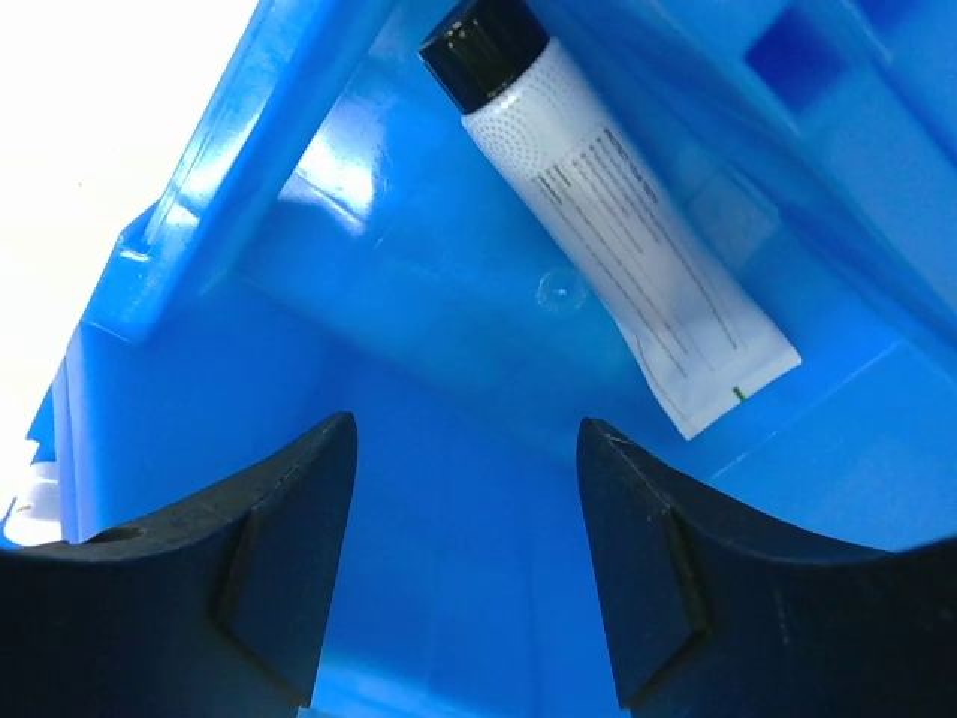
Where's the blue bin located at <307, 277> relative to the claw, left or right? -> left
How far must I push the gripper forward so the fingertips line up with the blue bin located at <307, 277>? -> 65 millimetres
